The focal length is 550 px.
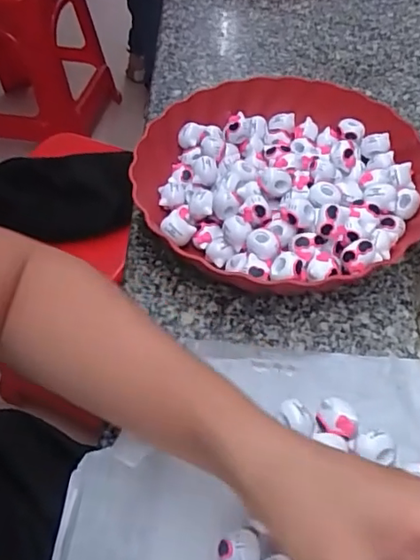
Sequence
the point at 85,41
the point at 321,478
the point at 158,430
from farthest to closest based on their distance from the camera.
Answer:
1. the point at 85,41
2. the point at 158,430
3. the point at 321,478

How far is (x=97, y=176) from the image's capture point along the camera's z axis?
818mm

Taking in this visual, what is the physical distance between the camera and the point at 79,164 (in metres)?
0.820

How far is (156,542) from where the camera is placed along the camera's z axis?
324mm

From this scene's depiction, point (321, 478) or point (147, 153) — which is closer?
point (321, 478)

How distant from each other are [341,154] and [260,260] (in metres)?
0.138

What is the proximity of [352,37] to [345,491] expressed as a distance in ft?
1.987

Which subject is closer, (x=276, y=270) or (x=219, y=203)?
(x=276, y=270)

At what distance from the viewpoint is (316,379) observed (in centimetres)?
37.9

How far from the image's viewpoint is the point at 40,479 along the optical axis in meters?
0.438

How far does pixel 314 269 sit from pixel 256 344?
0.068 meters

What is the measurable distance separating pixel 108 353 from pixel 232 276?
11.6 centimetres

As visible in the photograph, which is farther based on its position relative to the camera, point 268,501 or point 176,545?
point 176,545

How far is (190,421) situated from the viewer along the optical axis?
10.15 inches

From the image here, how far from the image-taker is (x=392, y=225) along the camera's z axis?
1.408 feet

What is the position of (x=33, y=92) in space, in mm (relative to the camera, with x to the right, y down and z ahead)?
(-628, -666, 1898)

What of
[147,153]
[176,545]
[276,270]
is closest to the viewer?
[176,545]

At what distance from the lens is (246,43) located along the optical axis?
66.7 centimetres

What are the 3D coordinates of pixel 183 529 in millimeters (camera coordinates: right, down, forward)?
(-15, 141, 325)

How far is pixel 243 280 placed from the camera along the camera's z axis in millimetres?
382

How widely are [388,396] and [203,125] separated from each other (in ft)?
0.965

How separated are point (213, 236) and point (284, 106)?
174 mm

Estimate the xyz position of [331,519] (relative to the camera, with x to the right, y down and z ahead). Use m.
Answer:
(0.047, 0.093, 0.222)
